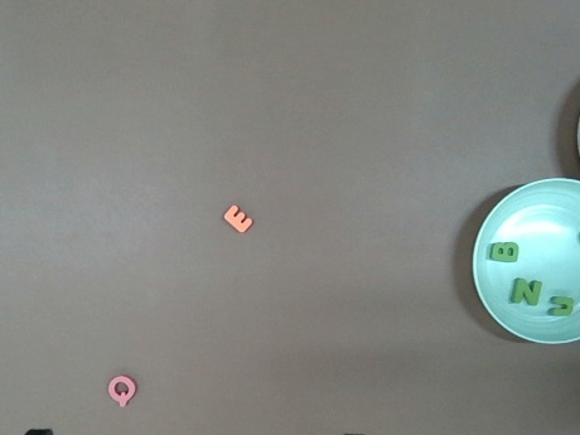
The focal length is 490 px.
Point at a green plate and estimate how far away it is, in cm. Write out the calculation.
Position in the image: (551, 245)
Opposite edges: (551, 179), (551, 343)
Span in pixels = 343 − 179 = 164 px
Physical span ≈ 19.7 cm
Depth = focal length × physical span / span in pixels = 490 × 19.7 / 164 = 58.9 cm
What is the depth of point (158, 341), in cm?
61.4
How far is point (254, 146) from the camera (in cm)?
60.2
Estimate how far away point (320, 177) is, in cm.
60.3
